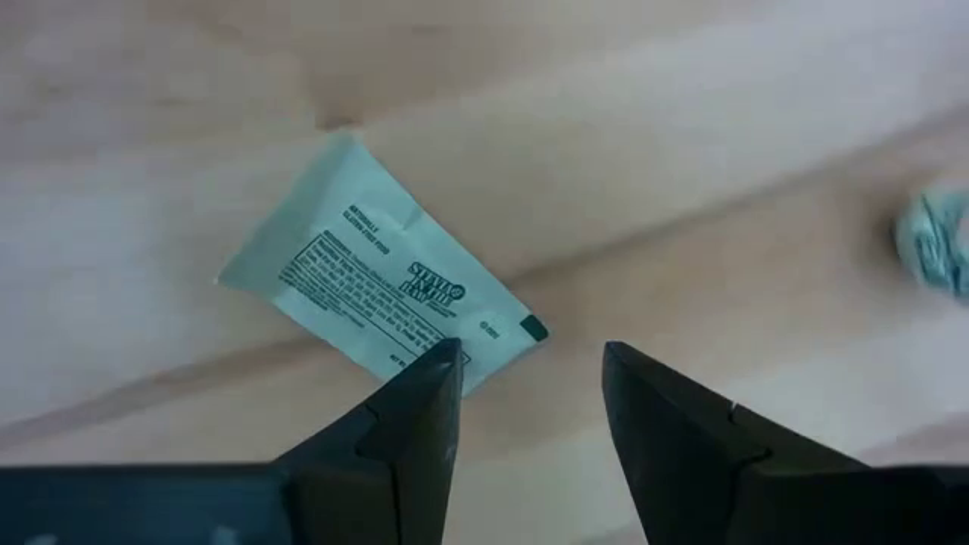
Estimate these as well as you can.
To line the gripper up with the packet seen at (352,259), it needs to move 4 cm to the left.
